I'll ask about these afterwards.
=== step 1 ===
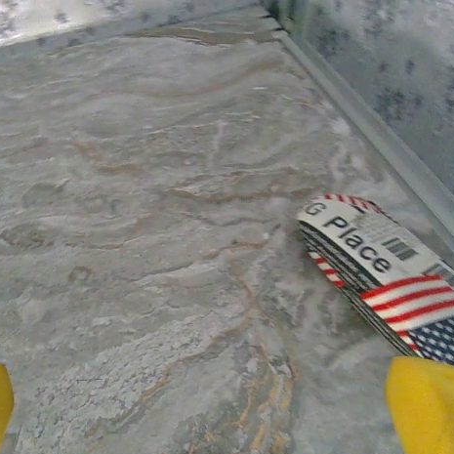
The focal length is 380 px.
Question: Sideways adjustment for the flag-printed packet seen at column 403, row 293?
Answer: 10.4 cm to the right

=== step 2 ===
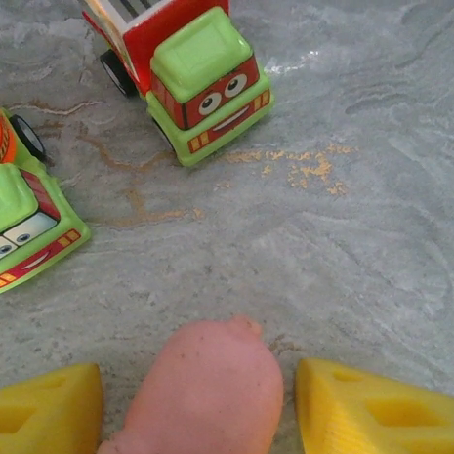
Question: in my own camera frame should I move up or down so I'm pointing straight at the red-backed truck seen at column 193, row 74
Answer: up

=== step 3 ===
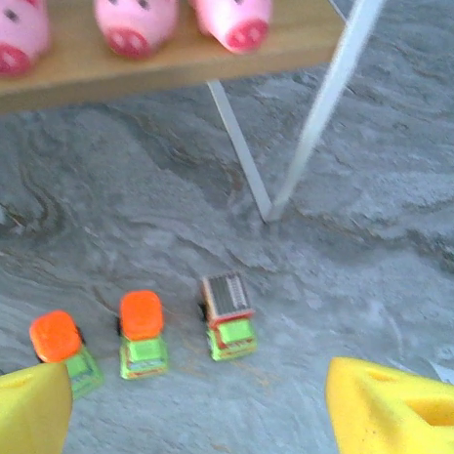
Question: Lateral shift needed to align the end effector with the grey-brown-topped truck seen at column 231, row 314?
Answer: 2.2 cm to the right

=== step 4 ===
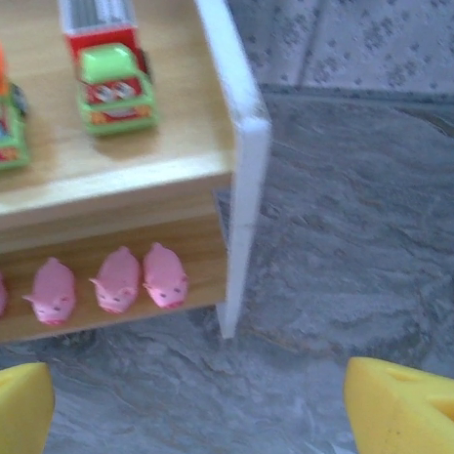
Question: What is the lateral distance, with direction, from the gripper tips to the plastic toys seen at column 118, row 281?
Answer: 5.8 cm to the left

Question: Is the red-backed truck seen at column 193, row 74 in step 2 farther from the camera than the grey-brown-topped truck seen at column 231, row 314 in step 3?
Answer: no

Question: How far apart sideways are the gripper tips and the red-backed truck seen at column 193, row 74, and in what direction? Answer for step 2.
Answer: 0.1 cm to the left

